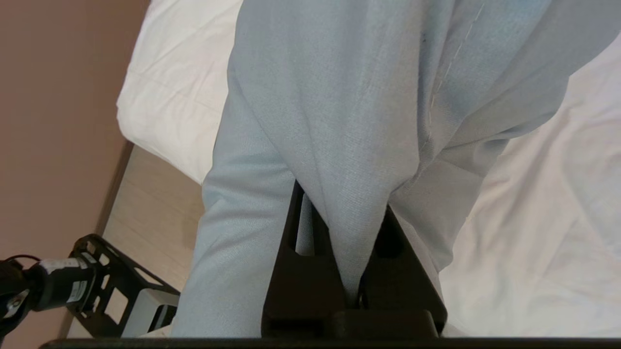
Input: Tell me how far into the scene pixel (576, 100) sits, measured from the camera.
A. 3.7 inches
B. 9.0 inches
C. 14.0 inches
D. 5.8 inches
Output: C. 14.0 inches
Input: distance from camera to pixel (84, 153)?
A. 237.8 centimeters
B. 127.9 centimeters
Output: B. 127.9 centimeters
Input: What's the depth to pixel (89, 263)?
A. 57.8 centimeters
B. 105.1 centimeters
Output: A. 57.8 centimeters
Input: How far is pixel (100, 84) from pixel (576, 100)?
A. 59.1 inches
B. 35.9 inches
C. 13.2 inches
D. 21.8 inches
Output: A. 59.1 inches
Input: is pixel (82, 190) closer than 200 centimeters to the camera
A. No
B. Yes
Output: B. Yes
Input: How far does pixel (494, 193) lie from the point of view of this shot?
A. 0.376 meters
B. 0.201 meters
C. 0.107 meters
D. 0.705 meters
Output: A. 0.376 meters
